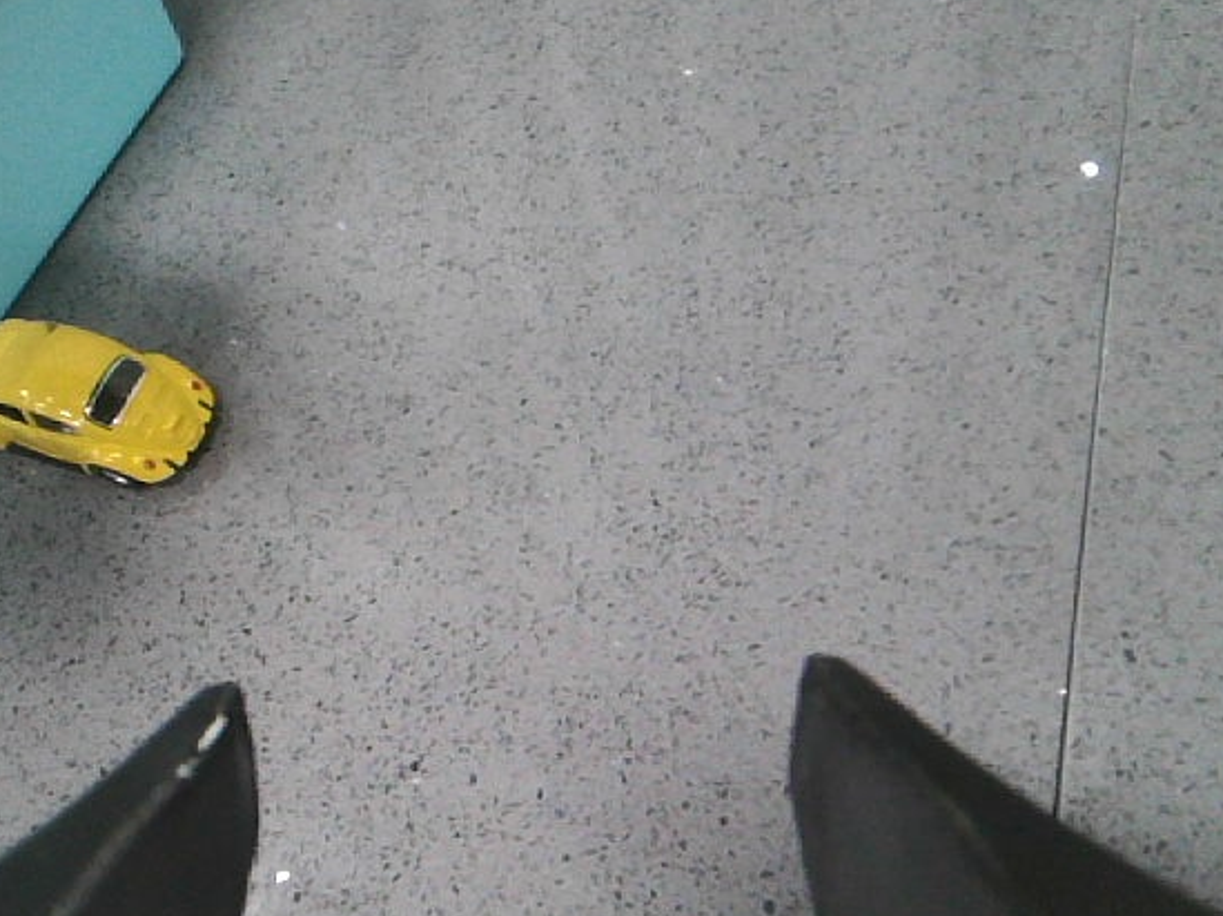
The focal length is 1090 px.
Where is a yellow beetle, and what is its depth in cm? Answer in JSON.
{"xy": [61, 391], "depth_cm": 37.0}
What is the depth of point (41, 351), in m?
0.38
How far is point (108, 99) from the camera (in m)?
0.47
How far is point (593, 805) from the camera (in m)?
0.30
